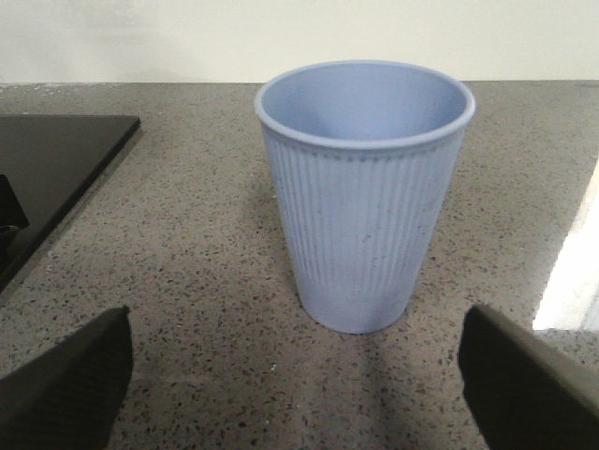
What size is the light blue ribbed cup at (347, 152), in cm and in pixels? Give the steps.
True span ≈ 11.0 cm
Edges: (299, 294), (379, 61)
Span in the image = sqrt((379 - 299)^2 + (294 - 61)^2) = 246 px
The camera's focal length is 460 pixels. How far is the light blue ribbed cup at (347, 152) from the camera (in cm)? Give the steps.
Depth = focal length * true span / span in the image = 460 * 11.0 / 246 = 20.6 cm
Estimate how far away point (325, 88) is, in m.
0.205
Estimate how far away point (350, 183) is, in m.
0.147
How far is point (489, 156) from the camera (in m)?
0.353
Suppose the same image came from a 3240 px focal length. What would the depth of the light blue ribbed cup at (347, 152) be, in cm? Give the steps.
Depth = focal length * true span / span in the image = 3240 * 11.0 / 246 = 144.9 cm
